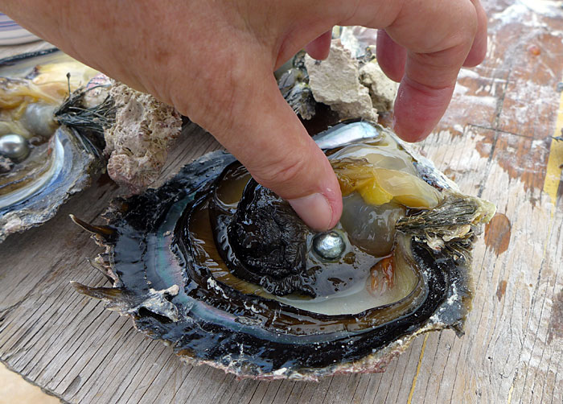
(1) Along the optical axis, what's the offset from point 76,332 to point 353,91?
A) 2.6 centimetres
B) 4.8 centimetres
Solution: B
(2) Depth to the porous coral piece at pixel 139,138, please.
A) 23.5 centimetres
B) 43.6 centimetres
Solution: A
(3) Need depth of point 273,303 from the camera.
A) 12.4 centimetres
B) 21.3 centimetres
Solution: B
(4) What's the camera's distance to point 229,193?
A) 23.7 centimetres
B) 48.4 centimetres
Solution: A
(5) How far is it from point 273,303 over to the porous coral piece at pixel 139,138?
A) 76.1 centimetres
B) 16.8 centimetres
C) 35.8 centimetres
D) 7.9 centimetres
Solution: D
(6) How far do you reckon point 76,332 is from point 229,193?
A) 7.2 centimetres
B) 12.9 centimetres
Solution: A
